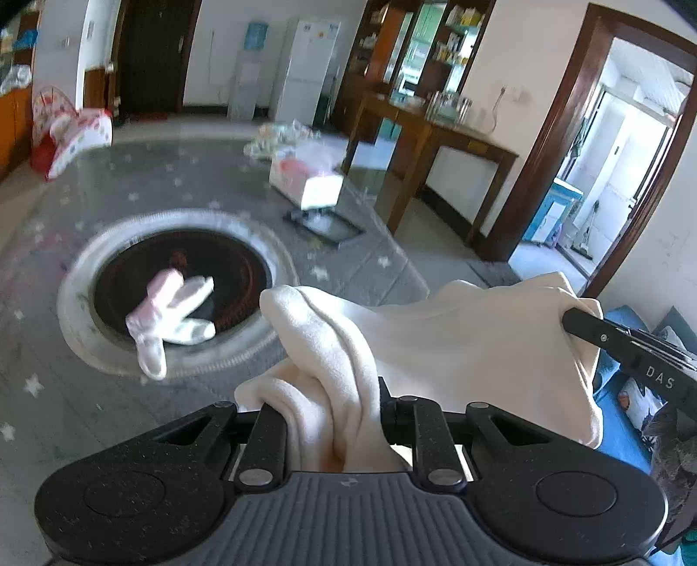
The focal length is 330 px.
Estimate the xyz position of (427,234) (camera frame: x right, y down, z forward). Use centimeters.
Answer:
(51.0, -46.4, 208.3)

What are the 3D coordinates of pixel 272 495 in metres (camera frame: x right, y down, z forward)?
(-0.015, 0.037, 0.054)

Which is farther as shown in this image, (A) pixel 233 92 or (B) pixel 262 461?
(A) pixel 233 92

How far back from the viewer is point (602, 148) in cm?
232.9

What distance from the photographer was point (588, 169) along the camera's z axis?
2546mm

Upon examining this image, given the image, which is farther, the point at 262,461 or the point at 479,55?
the point at 479,55

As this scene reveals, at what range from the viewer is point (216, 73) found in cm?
279.7

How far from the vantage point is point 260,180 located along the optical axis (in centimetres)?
57.8

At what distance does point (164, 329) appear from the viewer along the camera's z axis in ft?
0.889

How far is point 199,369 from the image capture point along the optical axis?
0.268 meters

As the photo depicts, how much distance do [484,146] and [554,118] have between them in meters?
0.509

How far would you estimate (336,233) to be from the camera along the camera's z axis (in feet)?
1.614

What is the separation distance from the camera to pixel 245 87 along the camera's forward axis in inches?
117.62

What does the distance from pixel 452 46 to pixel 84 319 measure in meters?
3.064

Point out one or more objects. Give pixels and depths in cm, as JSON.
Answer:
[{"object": "round dark inset", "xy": [244, 270], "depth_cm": 38.6}, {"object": "white box", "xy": [305, 181], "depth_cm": 50.1}, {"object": "grey star-patterned worktop", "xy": [183, 174], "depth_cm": 53.5}, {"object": "small pink-and-white garment", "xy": [168, 318], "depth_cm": 27.2}]

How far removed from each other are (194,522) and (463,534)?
47 millimetres

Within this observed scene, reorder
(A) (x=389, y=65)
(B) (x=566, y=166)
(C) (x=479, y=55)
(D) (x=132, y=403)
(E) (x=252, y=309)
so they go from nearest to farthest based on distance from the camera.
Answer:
(D) (x=132, y=403) → (E) (x=252, y=309) → (C) (x=479, y=55) → (B) (x=566, y=166) → (A) (x=389, y=65)

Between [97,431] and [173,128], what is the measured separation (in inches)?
134.76
